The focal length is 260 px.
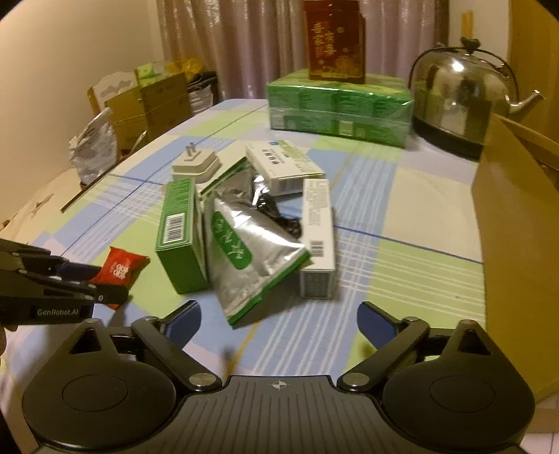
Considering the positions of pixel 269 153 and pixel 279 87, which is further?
pixel 279 87

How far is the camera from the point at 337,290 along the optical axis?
0.216m

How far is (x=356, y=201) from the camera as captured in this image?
302 millimetres

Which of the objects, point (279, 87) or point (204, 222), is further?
point (279, 87)

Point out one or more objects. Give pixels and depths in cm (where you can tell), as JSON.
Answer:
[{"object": "silver foil pouch", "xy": [252, 254], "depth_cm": 20.4}, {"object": "cardboard container", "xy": [516, 217]}]

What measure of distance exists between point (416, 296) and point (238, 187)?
205mm

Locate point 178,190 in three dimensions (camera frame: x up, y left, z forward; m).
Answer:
(0.052, 0.101, 0.248)

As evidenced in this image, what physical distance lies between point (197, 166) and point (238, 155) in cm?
9.0

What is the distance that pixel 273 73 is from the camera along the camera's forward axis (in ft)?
4.150

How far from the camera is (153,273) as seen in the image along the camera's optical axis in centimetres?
24.1

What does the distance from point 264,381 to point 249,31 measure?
163.7cm

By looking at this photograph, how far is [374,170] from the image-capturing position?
13.85 inches

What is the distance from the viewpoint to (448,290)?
203 millimetres

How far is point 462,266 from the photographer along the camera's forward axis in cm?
22.0

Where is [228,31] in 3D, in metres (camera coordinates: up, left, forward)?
(1.282, 0.301, 1.188)

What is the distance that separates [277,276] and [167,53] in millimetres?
2001

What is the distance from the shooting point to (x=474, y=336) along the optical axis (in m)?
0.065

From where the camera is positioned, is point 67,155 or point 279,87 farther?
point 67,155
